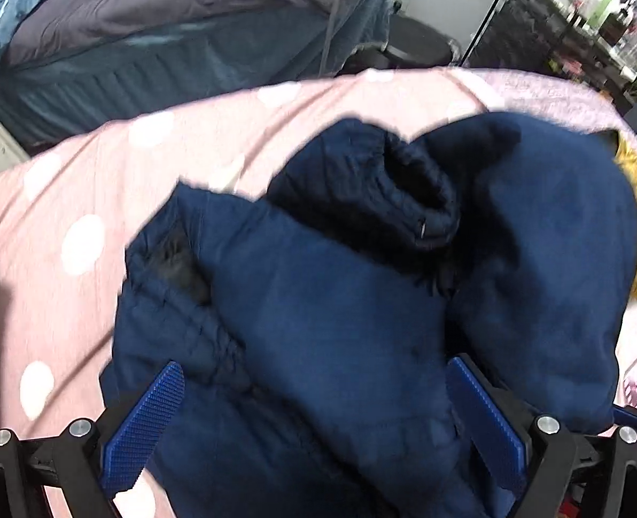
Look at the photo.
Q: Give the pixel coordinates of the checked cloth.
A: No checked cloth in view
